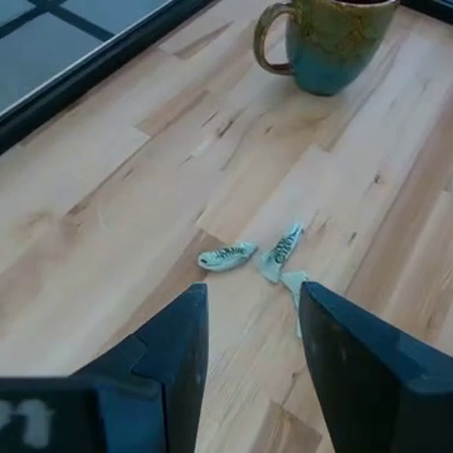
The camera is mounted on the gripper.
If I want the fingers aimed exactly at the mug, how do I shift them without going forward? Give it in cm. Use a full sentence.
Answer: Centering the claw on the mug means moving it 9.2 centimeters to the right and 10.2 centimeters up.
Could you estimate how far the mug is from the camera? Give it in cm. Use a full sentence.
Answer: From the viewpoint of this photo, the mug is 36.8 centimeters away.
